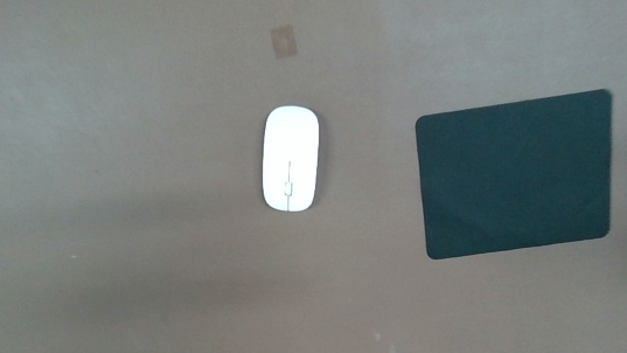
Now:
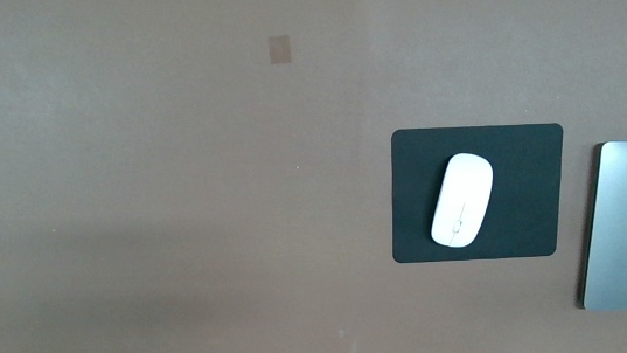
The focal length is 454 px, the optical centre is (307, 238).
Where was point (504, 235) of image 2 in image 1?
[550, 219]
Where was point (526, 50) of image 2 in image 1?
[564, 9]
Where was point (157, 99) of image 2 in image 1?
[160, 111]
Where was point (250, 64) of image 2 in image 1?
[254, 61]
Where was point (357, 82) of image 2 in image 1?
[373, 67]
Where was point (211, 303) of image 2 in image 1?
[240, 316]
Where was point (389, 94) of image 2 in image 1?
[409, 76]
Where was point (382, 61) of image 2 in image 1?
[398, 41]
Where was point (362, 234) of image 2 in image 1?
[391, 232]
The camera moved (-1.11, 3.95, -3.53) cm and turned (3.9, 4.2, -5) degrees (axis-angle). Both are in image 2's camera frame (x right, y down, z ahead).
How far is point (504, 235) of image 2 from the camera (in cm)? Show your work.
In image 1: (550, 219)
Lens distortion: small
Corrected for the turn = (550, 219) rotated by (-3.9, -4.2, 5) degrees = (508, 269)
Shift in y = 269 - 235 = 34 px
Pixels from centre = 269 - 238 = 31 px
Depth = (focal length × move down - pixels from centre × move ahead) / shift = (454 × 3.95 - 31 × (-3.53)) / 34 = (1793.3 - (-109.43)) / 34 = 1902.73 / 34 = 56.0 cm
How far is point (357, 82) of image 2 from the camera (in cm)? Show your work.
In image 1: (373, 67)
Lens distortion: small
Corrected for the turn = (373, 67) rotated by (-3.9, -4.2, 5) degrees = (351, 107)
Shift in y = 107 - 82 = 25 px
Pixels from centre = 107 - 238 = -131 px
Depth = (focal length × move down - pixels from centre × move ahead) / shift = (454 × 3.95 - (-131) × (-3.53)) / 25 = (1793.3 - 462.43) / 25 = 1330.87 / 25 = 53.2 cm
